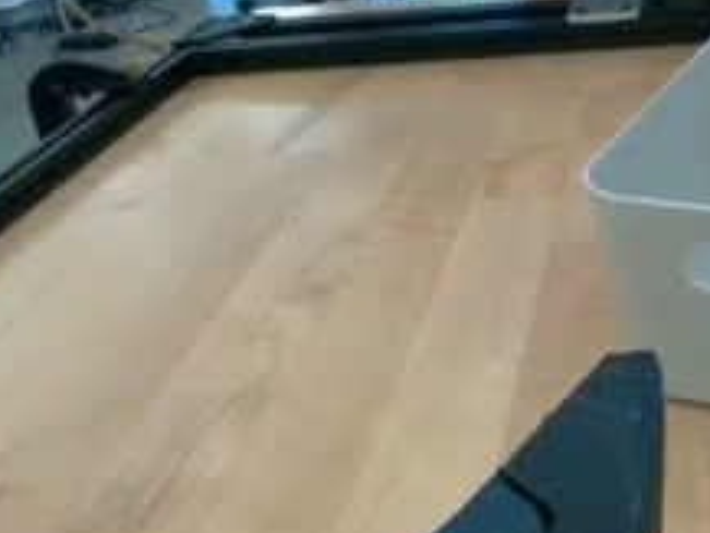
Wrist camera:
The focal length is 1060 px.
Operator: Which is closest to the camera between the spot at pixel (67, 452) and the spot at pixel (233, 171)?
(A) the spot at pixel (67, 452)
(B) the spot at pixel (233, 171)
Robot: A
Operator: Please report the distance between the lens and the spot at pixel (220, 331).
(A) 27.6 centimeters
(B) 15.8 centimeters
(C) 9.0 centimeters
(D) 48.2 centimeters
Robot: D
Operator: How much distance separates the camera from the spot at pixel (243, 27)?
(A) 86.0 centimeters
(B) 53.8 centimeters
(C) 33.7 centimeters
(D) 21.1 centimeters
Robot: A
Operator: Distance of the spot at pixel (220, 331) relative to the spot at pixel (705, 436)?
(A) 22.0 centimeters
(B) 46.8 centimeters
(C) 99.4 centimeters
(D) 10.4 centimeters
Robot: A
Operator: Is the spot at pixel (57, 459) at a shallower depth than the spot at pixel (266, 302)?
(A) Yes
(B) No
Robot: A
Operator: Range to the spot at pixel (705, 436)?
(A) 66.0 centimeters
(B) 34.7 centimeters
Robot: B
